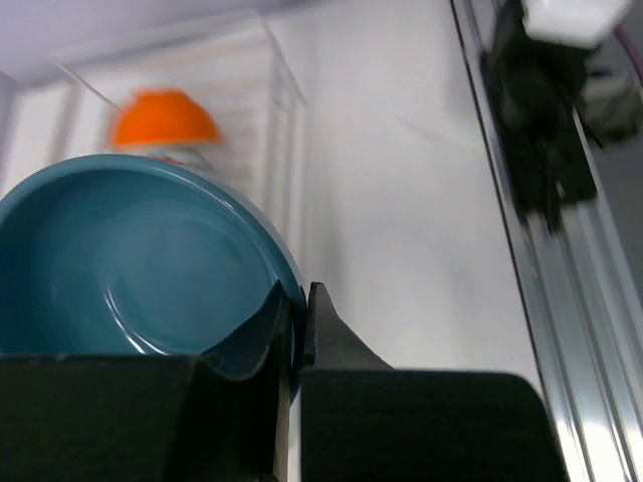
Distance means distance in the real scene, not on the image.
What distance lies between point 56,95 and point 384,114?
543mm

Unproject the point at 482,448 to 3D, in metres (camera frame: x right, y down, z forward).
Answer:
(0.012, 0.015, 0.029)

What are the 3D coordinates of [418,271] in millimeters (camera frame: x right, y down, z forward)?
(98, 28, 393)

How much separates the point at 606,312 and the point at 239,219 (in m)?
0.354

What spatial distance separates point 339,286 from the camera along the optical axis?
1.347ft

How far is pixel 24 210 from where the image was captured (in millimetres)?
129

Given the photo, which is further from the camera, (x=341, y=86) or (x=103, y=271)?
(x=341, y=86)

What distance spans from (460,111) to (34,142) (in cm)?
63.4

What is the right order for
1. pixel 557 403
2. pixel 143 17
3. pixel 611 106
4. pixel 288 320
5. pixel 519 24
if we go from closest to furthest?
pixel 288 320
pixel 519 24
pixel 557 403
pixel 611 106
pixel 143 17

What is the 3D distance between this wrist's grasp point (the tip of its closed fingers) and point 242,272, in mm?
29

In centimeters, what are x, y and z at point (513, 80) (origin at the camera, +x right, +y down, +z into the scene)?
(14.7, -12.4, 29.6)

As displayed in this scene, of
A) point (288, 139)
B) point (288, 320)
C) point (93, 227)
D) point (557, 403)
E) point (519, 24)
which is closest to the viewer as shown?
point (288, 320)

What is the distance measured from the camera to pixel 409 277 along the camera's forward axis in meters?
0.393

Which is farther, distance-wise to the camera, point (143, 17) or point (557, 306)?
point (143, 17)

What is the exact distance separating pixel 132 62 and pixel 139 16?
68mm

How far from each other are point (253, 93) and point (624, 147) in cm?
42.1

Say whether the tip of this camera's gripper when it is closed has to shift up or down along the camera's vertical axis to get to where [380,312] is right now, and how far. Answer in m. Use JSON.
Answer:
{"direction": "down", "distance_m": 0.051}

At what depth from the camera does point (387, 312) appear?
38.9 cm

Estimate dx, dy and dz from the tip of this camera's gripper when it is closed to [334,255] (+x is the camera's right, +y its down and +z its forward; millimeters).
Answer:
(21, -5, 273)

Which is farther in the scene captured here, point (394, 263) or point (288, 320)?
point (394, 263)

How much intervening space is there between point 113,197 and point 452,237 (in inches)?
12.87

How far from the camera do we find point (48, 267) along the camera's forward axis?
15.1 centimetres

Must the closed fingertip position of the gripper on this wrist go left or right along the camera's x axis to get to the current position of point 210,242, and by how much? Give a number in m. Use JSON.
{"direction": "left", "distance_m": 0.039}

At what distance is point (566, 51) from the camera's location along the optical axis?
0.272 metres

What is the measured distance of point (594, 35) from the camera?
0.255 meters

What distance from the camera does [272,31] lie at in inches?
21.54

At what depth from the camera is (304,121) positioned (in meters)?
0.485
